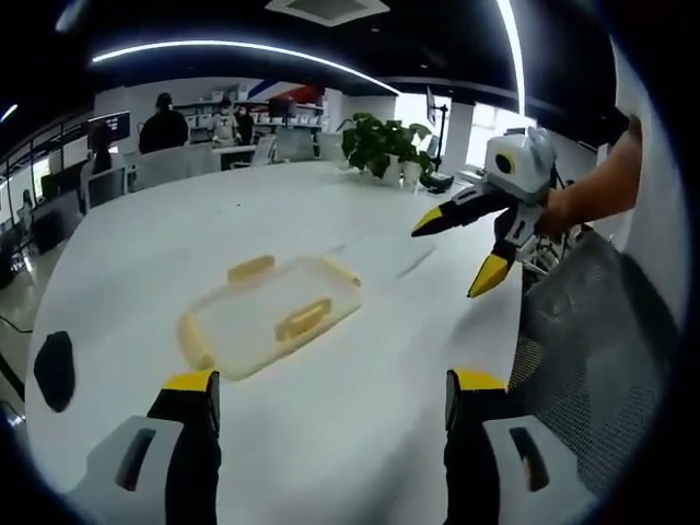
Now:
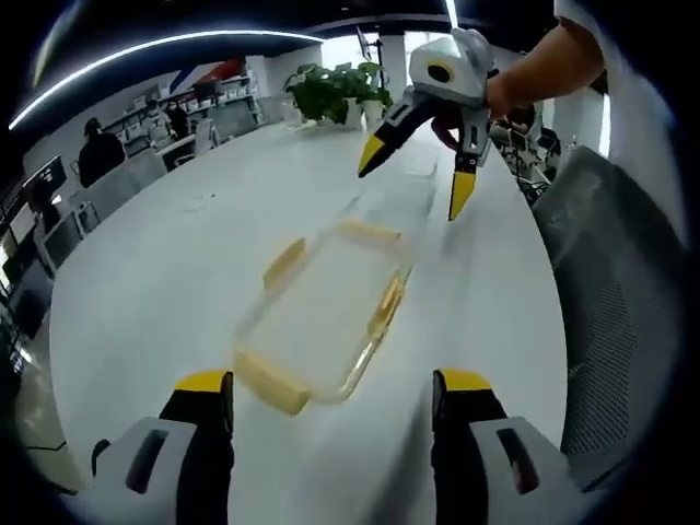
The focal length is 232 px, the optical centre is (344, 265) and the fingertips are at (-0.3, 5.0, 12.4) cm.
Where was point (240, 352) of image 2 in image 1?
[186, 314]
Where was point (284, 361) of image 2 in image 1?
[212, 333]
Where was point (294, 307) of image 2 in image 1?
[243, 303]
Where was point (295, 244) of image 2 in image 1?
[263, 258]
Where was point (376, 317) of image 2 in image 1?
[284, 327]
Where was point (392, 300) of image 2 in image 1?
[308, 321]
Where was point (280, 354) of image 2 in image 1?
[212, 328]
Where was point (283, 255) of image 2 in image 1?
[250, 262]
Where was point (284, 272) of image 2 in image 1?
[250, 276]
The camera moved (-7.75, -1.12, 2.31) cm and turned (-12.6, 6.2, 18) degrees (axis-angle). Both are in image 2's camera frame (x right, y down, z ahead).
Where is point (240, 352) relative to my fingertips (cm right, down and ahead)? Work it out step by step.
In image 1: (186, 314)
Lens distortion: too large to triangulate
Depth ≈ 17.2 cm
Right of the camera ≈ -8.8 cm
Down from the camera ≈ 7.4 cm
Offset = (right, down, depth) - fingertips = (-8.8, 7.4, 17.2) - (-0.3, 5.0, 12.4) = (-8.5, 2.4, 4.8) cm
If I closed now, would that point be between the fingertips? no
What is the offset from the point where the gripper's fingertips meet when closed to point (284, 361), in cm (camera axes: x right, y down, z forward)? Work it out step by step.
In image 1: (212, 333)
Lens distortion: too large to triangulate
Depth ≈ 16.6 cm
Right of the camera ≈ -4.6 cm
Down from the camera ≈ 7.5 cm
Offset = (right, down, depth) - fingertips = (-4.6, 7.5, 16.6) - (-0.3, 5.0, 12.4) = (-4.3, 2.5, 4.2) cm
If I closed now, would that point be between the fingertips? no
